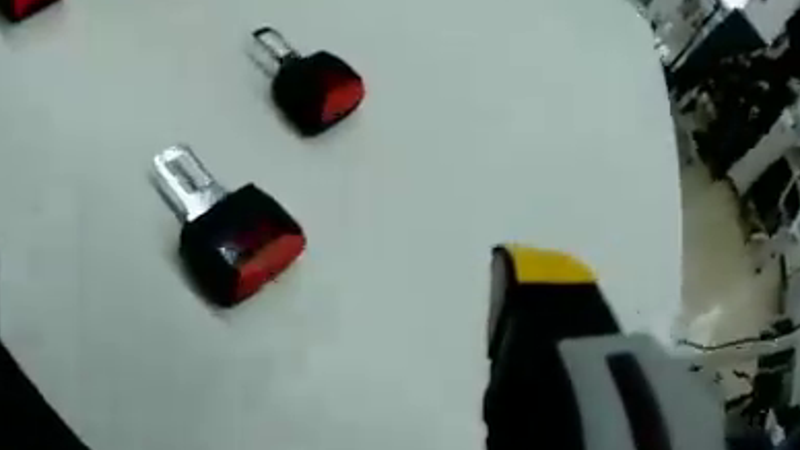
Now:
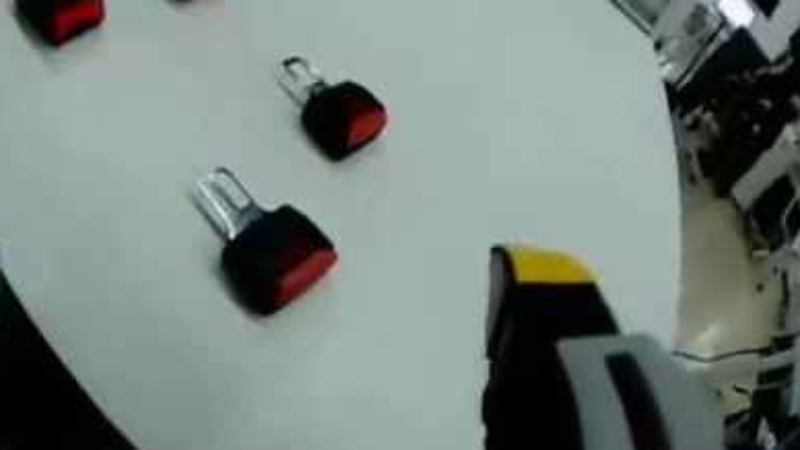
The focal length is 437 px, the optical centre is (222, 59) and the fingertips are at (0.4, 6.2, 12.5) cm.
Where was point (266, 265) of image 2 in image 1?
[227, 251]
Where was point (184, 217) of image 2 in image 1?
[141, 199]
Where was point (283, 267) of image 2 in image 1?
[246, 252]
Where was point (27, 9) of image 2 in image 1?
out of view
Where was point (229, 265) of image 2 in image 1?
[187, 251]
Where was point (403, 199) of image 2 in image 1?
[379, 176]
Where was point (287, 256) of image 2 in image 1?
[251, 241]
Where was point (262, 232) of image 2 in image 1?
[224, 214]
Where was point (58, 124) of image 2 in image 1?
[17, 103]
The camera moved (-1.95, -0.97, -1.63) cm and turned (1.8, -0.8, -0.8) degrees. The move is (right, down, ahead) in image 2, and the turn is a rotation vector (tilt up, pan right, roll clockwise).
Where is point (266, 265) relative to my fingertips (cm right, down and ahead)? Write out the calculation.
Same point in image 1: (227, 251)
Lens distortion: too large to triangulate
Estimated depth ≈ 20.3 cm
Right of the camera ≈ 2.2 cm
Down from the camera ≈ 10.4 cm
Offset = (right, down, depth) - fingertips = (2.2, 10.4, 20.3) - (0.4, 6.2, 12.5) = (1.8, 4.2, 7.8) cm
If I closed now, would that point be between the fingertips? no
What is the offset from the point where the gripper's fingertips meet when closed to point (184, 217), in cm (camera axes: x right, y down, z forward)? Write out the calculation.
Same point in image 1: (141, 199)
Lens distortion: small
Corrected for the turn = (141, 199) rotated by (-1.8, 0.8, 0.8) degrees = (144, 213)
Disparity in x = 144 - 184 = -40 px
Pixels from centre = 144 - 222 = -78 px
Depth = (focal length · move right - pixels from centre · move ahead) / disparity = (437 · (-1.95) - (-78) · (-1.63)) / (-40) = (-852.15 - 127.14) / (-40) = -979.29 / (-40) = 24.5 cm
Right of the camera ≈ -2.3 cm
Down from the camera ≈ 9.3 cm
Offset = (right, down, depth) - fingertips = (-2.3, 9.3, 24.5) - (0.4, 6.2, 12.5) = (-2.7, 3.1, 12.0) cm
If I closed now, would that point be between the fingertips? no
